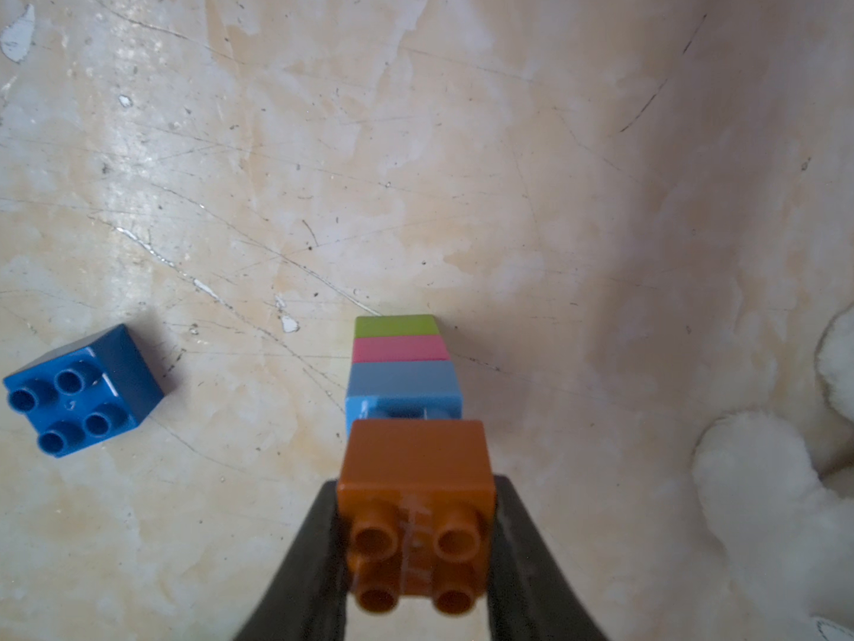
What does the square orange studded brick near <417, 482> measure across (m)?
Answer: 0.031 metres
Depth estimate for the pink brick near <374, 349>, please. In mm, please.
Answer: 132 millimetres or so.
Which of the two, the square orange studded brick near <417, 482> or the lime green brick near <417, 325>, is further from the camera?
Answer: The lime green brick is more distant.
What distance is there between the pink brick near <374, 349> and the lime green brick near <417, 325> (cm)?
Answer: Close to 2.5 centimetres.
